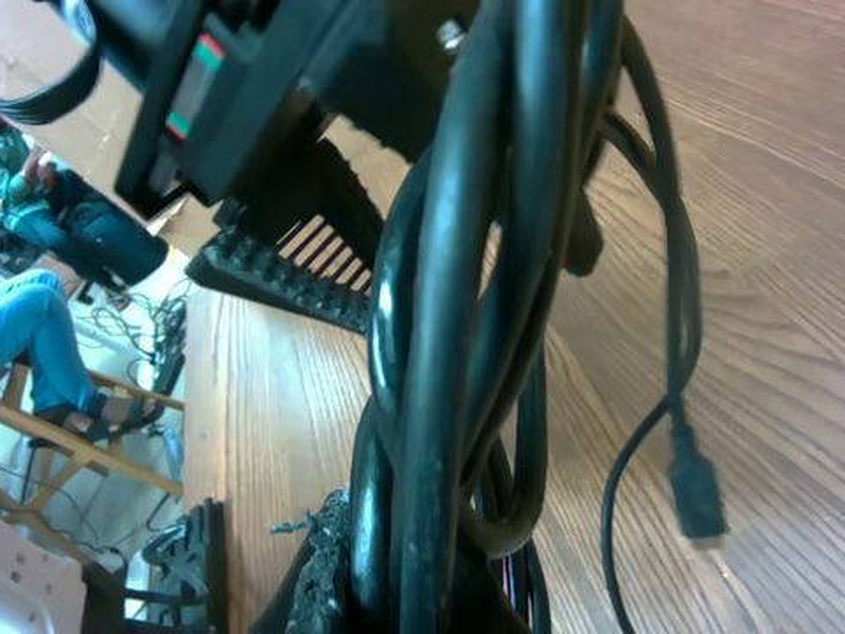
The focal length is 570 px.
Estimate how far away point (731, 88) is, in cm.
49.3
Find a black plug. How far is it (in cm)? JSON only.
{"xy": [699, 508], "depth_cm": 33.3}
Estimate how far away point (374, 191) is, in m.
0.755
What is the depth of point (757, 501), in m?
0.318
